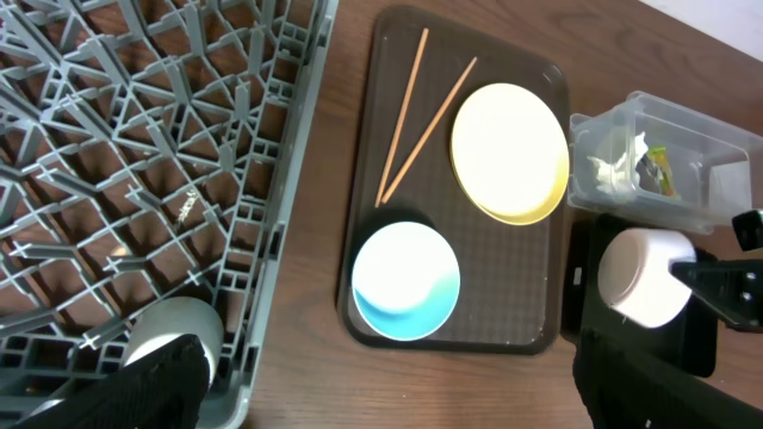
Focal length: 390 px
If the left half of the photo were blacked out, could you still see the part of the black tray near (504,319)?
Yes.
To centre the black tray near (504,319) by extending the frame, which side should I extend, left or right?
Right.
